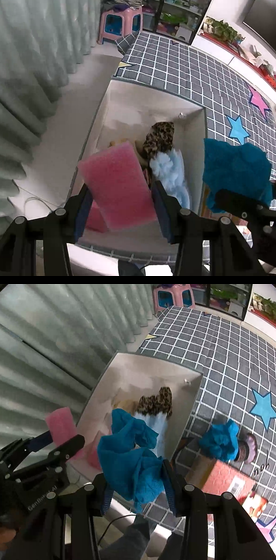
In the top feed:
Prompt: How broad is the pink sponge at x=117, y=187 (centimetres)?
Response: approximately 4 centimetres

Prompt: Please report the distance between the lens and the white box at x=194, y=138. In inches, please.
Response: approximately 11 inches

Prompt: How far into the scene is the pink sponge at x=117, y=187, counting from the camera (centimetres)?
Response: approximately 10 centimetres

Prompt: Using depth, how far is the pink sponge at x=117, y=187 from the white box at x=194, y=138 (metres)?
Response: approximately 0.23 metres

